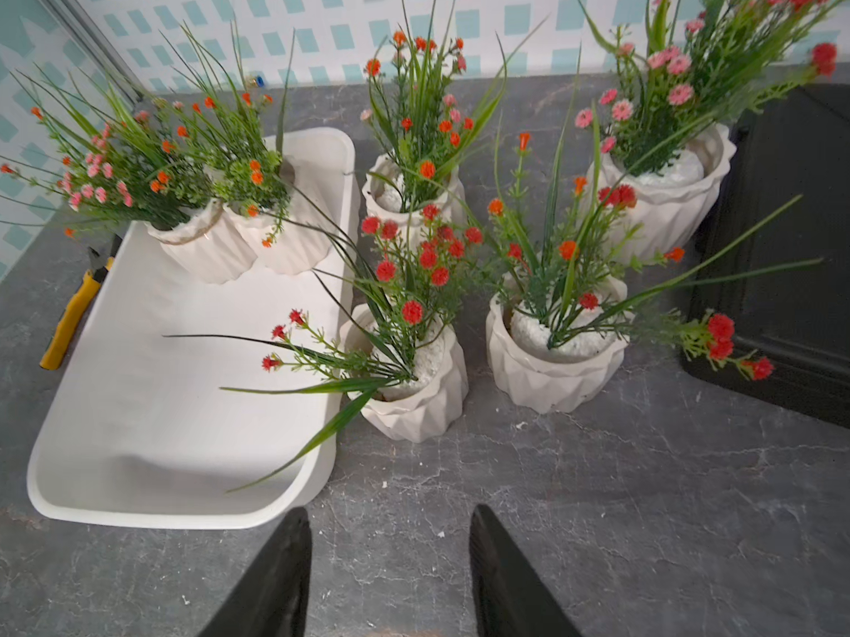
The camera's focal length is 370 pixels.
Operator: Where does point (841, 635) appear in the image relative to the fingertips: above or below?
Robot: Below.
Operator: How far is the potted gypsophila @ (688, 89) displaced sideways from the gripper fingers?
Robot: 158 millimeters to the right.
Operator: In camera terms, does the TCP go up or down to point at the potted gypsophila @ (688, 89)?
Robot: Up.
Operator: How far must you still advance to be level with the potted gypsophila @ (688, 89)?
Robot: Around 172 millimeters.
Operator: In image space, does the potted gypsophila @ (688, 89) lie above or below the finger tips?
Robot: Above.
